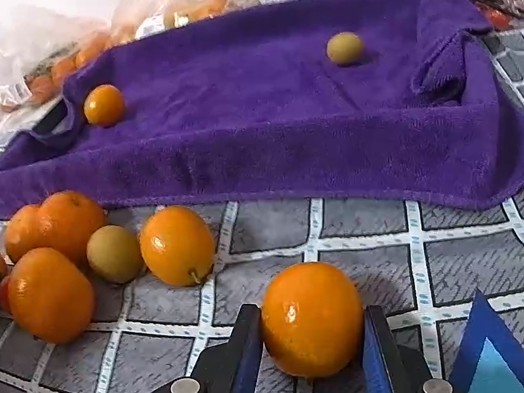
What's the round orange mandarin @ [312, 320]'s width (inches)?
Best guess: 1 inch.
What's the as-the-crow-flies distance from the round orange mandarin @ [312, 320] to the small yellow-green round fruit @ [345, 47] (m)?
My estimate is 0.20 metres.
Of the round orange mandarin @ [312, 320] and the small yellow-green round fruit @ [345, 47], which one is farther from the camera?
I think the small yellow-green round fruit.
